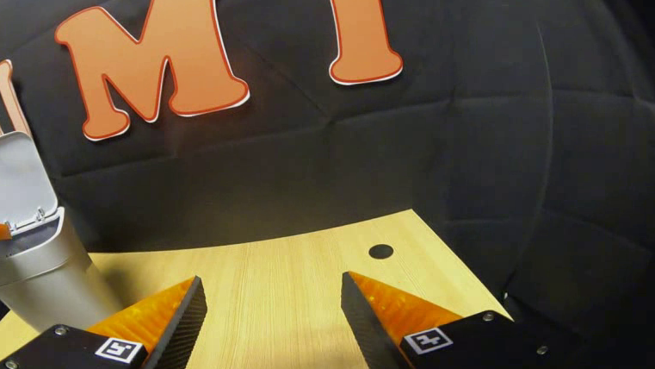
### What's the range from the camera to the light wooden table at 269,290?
Approx. 21.0 in.

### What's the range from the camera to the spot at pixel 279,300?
Approx. 19.9 in.

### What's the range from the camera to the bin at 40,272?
Approx. 8.2 in.

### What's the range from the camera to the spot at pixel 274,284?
Approx. 21.7 in.

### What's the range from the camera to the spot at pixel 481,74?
Approx. 25.7 in.

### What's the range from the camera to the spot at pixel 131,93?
Approx. 16.5 in.

